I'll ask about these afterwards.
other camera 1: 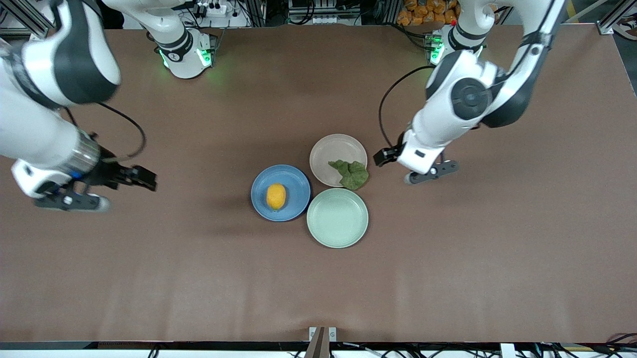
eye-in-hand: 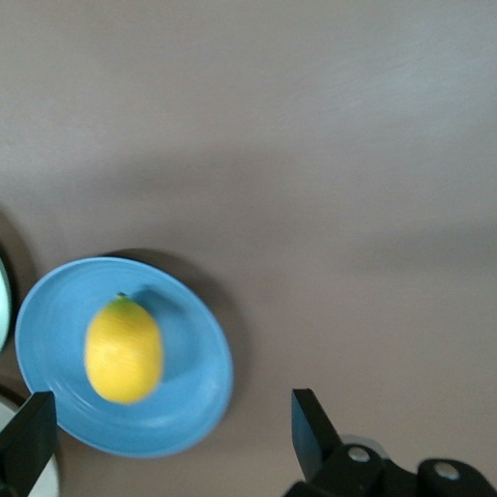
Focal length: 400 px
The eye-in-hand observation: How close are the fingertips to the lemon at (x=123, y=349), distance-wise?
About 0.15m
